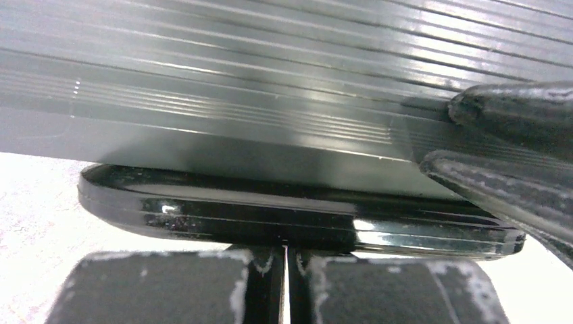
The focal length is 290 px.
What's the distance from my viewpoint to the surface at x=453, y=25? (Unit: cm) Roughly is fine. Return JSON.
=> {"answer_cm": 6}
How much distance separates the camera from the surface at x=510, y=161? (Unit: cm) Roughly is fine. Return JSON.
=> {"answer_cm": 7}
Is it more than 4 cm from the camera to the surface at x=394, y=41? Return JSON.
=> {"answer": true}
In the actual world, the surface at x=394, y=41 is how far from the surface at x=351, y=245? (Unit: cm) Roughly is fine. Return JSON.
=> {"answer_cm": 5}
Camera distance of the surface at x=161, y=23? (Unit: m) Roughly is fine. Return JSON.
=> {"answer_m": 0.05}
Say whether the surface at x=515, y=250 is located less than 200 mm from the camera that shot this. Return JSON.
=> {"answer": true}
